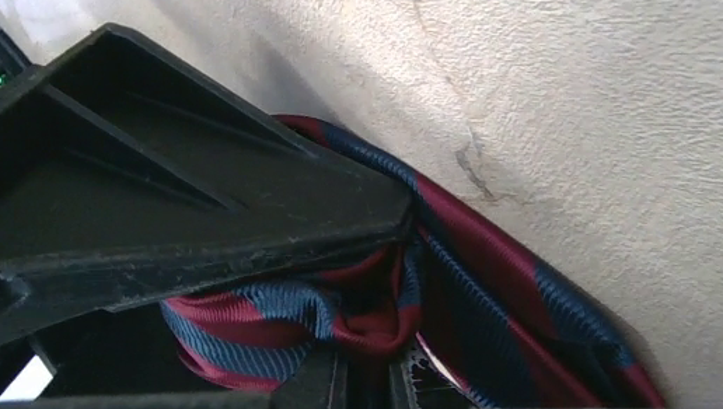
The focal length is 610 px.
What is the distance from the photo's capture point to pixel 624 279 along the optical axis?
103 millimetres

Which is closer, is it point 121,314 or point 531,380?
point 531,380

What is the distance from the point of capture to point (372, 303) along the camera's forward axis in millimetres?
131

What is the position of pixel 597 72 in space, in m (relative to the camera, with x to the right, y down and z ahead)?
(0.033, -0.018, 0.083)

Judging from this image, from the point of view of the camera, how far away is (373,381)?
0.121 metres

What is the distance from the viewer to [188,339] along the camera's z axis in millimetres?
137

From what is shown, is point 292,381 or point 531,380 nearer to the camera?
point 292,381

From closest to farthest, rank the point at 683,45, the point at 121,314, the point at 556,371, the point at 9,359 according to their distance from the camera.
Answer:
the point at 683,45
the point at 556,371
the point at 9,359
the point at 121,314

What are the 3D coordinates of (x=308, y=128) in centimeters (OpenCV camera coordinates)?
(-1.3, -1.9, 15.2)

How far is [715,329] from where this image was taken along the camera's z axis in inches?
3.68

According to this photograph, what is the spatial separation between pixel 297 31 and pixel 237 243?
5.2cm

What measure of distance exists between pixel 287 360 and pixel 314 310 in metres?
0.013

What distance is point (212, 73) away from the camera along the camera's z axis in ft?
0.637

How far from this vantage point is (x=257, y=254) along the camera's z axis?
0.387 feet

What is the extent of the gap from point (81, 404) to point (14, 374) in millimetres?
147

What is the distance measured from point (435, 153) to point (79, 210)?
0.072 metres

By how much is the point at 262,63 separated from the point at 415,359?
9.1cm

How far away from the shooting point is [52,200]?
12.2cm

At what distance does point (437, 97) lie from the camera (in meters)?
0.113

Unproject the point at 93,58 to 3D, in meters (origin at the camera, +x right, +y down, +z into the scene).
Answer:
(-0.059, -0.032, 0.135)

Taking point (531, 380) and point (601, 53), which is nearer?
point (601, 53)

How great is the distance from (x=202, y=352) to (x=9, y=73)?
0.471 metres

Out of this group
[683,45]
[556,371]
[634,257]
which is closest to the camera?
[683,45]
